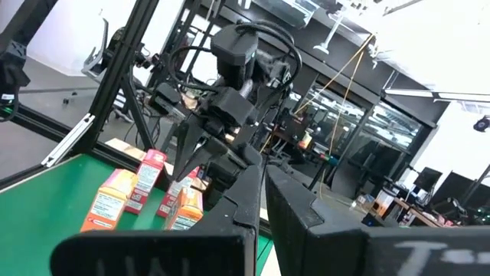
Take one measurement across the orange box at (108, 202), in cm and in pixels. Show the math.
Real size ≈ 4.2 cm
Opposite edges: (95, 196), (123, 209)
Apparent size = √((123 − 95)² + (209 − 196)²) = 31 px
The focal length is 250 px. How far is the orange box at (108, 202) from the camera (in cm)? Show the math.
Depth = focal length × real size ÷ apparent size = 250 × 4.2 ÷ 31 = 33.9 cm
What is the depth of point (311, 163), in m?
4.529
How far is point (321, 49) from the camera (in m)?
4.178
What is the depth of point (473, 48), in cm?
297.1
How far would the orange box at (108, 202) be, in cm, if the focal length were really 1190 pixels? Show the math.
Depth = focal length × real size ÷ apparent size = 1190 × 4.2 ÷ 31 = 161.2 cm
